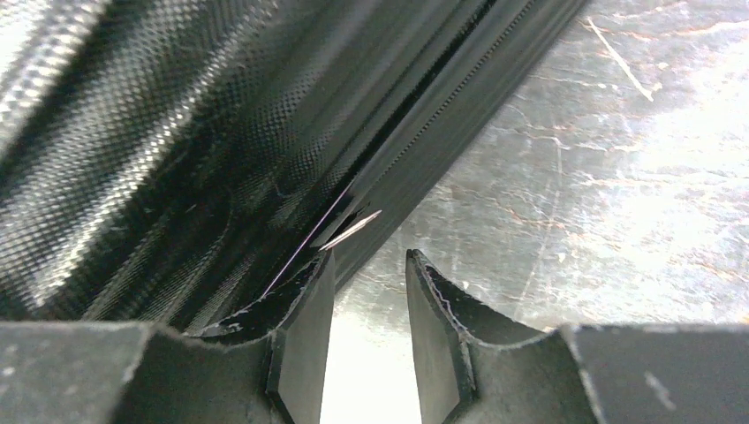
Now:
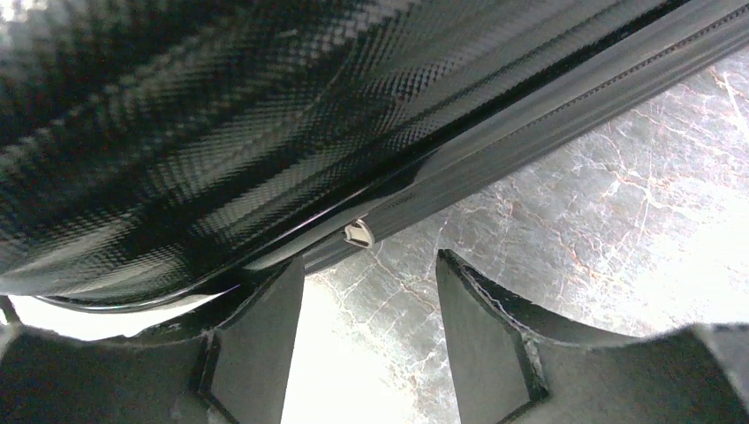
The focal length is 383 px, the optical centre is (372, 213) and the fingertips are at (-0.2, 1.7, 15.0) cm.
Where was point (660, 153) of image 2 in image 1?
[556, 103]
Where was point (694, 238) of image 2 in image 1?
[605, 165]
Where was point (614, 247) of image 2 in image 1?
[542, 195]
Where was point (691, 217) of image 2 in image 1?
[596, 148]
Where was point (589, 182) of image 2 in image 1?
[506, 148]
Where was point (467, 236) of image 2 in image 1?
[422, 227]
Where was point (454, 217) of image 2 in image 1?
[409, 215]
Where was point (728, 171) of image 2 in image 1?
[615, 99]
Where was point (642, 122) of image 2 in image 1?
[534, 82]
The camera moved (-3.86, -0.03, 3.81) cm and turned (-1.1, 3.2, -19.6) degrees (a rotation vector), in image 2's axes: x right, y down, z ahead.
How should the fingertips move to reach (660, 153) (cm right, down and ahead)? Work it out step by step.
Same point in image 1: (556, 103)
Lens distortion: small
With the camera's turn undone = (556, 103) rotated by (1.1, -3.2, 19.6) degrees = (558, 161)
Parallax in x = 558 − 660 = -102 px
Pixels from centre = 558 − 372 = 186 px
Depth = (focal length × move right − pixels from centre × move ahead) ÷ parallax = (383 × (-3.86) − 186 × 3.81) ÷ (-102) = (-1478.38 − 708.66) ÷ (-102) = -2187.04 ÷ (-102) = 21.4 cm
Right of the camera = (x − centre x) × depth ÷ focal length = (660 − 372) × 21.4 ÷ 383 = 16.1 cm
Down from the camera = (y − centre y) × depth ÷ focal length = (153 − 213) × 21.4 ÷ 383 = -3.4 cm
From the fingertips = (right, down, depth) − fingertips = (16.1, -3.4, 21.4) − (-0.2, 1.7, 15.0) = (16.3, -5.1, 6.4) cm
Between the fingers? no
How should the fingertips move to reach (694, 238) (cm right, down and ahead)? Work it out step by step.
Same point in image 1: (605, 165)
Lens distortion: small
With the camera's turn undone = (605, 165) rotated by (1.1, -3.2, 19.6) degrees = (581, 234)
Parallax in x = 581 − 694 = -113 px
Pixels from centre = 581 − 372 = 209 px
Depth = (focal length × move right − pixels from centre × move ahead) ÷ parallax = (383 × (-3.86) − 209 × 3.81) ÷ (-113) = (-1478.38 − 796.29) ÷ (-113) = -2274.67 ÷ (-113) = 20.1 cm
Right of the camera ≈ 17.1 cm
Down from the camera ≈ 1.4 cm
From the fingertips = (right, down, depth) − fingertips = (17.1, 1.4, 20.1) − (-0.2, 1.7, 15.0) = (17.3, -0.3, 5.1) cm
Between the fingers? no
